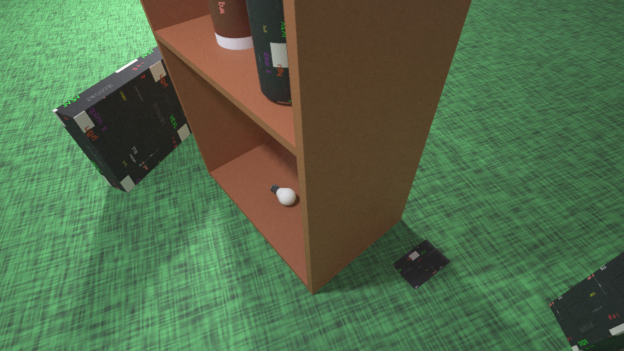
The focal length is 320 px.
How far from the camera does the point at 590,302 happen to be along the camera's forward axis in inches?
16.29

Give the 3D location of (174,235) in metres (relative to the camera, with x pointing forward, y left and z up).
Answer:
(0.591, 0.257, -0.113)

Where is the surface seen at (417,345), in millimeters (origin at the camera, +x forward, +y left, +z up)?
(456, -152, -246)

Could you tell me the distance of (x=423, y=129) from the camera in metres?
0.423

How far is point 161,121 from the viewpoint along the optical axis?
0.690m

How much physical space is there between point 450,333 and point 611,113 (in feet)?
2.488

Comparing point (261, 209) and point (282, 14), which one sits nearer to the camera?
point (282, 14)

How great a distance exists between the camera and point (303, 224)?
0.369m

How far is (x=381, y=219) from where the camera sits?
0.524m

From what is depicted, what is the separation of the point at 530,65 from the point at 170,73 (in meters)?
1.022

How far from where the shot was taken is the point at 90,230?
604 millimetres

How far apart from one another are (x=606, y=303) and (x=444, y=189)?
0.304 metres

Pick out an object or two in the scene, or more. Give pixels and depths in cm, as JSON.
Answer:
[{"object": "card", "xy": [420, 264], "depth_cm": 53.9}, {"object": "bulb", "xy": [284, 194], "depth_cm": 59.4}, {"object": "box", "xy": [127, 120], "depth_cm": 61.3}]

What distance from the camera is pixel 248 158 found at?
2.323 ft

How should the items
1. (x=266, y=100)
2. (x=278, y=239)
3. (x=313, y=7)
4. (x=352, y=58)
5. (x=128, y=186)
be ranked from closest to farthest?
(x=313, y=7)
(x=352, y=58)
(x=266, y=100)
(x=278, y=239)
(x=128, y=186)

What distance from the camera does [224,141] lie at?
0.659 metres

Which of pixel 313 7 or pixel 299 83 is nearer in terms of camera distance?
pixel 313 7

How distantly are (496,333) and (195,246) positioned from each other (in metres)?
0.506
